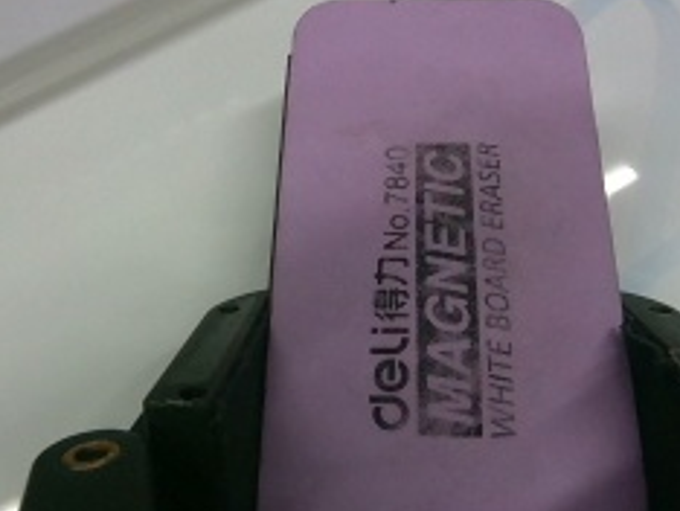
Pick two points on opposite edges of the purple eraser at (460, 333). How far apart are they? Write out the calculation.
Actual size ≈ 4.5 cm
Edge pixels: (271, 333), (617, 333)
Apparent size = 617 − 271 = 346 px
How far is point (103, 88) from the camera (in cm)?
14.6
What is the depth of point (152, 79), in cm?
14.6
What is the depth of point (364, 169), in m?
0.091
